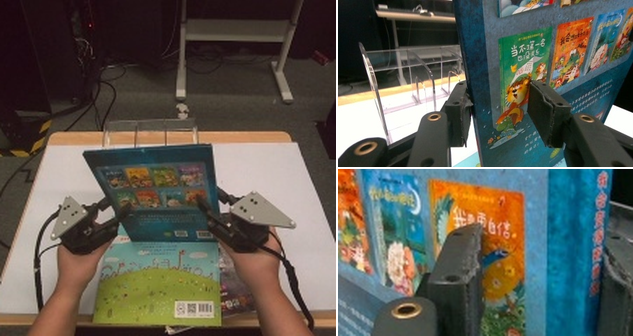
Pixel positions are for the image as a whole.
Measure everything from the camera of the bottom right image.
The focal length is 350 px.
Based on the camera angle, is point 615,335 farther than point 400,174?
No

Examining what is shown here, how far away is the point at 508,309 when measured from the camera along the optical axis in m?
0.104

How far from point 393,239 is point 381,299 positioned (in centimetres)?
4.1

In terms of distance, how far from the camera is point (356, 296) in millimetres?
214

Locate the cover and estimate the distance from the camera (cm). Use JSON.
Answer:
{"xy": [429, 171], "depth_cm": 12.1}

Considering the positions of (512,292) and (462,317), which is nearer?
(462,317)

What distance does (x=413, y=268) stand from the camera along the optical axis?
0.163m

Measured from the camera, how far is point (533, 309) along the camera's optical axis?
0.095 m

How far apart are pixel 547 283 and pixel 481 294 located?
0.058 ft

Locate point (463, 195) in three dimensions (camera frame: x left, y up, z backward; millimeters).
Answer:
(6, 17, -107)

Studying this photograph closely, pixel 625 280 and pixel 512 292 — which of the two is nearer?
pixel 625 280

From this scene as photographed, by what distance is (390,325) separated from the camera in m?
0.067

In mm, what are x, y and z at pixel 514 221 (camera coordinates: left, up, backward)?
(-8, 8, -93)

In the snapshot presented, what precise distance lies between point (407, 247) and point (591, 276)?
0.324 feet

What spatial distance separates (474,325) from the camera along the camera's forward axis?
0.282 ft

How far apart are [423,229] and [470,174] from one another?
48mm

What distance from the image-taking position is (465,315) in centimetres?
7.7

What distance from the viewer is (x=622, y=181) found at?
1.939 m
